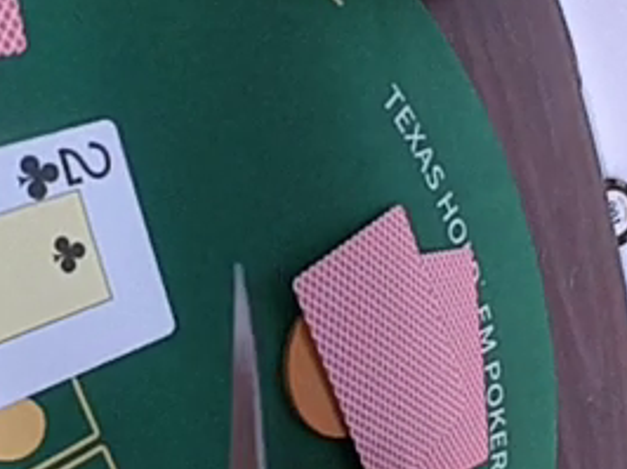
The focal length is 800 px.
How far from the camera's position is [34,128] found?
0.658 ft

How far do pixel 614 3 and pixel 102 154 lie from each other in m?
0.31

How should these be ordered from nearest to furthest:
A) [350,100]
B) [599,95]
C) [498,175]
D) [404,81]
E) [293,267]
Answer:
[293,267], [350,100], [404,81], [498,175], [599,95]

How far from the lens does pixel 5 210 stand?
0.632ft

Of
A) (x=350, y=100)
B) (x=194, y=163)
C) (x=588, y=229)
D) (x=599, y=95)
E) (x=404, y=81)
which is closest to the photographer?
(x=194, y=163)

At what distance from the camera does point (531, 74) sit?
14.59 inches

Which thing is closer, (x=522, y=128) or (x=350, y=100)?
(x=350, y=100)

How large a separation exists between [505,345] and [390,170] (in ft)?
0.32

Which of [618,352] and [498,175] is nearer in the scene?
[498,175]

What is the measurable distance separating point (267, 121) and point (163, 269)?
0.06 meters

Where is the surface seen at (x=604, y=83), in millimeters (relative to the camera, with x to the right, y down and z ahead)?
(165, -85, 428)

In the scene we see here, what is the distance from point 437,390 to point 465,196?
0.08 meters

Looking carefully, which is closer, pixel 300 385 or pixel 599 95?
pixel 300 385

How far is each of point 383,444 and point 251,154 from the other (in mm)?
110

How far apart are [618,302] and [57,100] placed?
0.32 m

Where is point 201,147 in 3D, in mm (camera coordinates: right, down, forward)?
(-33, -26, 236)

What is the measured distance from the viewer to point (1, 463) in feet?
0.61

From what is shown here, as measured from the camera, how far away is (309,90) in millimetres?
268

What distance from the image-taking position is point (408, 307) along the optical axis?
0.943 ft

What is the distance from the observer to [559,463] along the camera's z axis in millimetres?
363

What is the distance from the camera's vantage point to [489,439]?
1.050 ft

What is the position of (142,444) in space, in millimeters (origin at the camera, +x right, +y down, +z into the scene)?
(-47, 59, 214)

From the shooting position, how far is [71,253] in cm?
20.5
